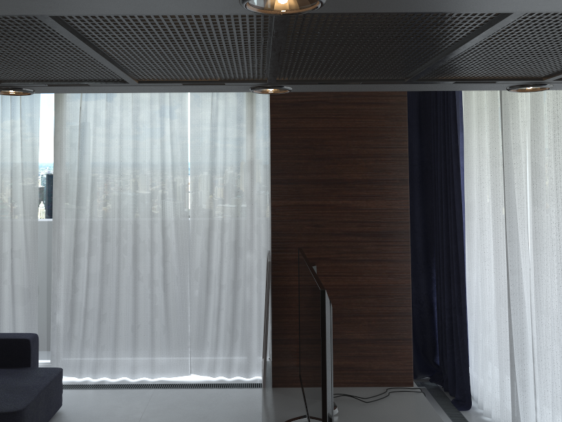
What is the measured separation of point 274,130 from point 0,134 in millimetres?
2927

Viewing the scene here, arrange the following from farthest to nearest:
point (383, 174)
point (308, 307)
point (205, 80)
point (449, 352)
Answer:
point (449, 352) > point (383, 174) > point (308, 307) > point (205, 80)

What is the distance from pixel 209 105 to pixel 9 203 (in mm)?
1915

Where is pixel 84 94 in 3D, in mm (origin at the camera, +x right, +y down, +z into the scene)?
(-1677, -990, 5056)

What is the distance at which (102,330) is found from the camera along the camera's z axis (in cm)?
518

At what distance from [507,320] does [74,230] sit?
342cm

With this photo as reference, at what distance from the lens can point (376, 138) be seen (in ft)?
11.5

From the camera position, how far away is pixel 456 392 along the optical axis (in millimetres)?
4771

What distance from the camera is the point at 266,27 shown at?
1.45ft

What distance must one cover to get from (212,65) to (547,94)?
3111 mm

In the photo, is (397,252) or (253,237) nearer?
(397,252)

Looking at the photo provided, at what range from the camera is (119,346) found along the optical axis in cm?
520

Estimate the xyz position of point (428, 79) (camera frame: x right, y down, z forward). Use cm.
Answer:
(17, -15, 70)

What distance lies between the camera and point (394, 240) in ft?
11.6

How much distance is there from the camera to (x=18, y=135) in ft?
16.8

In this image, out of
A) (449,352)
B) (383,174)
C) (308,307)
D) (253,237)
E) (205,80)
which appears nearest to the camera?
(205,80)

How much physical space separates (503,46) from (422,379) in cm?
508

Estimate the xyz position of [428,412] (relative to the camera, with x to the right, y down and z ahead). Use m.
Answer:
(0.73, 0.99, 3.22)

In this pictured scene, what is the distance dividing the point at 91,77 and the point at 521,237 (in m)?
3.49

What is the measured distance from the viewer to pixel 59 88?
721 millimetres

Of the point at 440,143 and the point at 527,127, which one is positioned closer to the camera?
the point at 527,127

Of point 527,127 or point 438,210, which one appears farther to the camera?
point 438,210

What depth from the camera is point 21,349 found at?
4578 millimetres
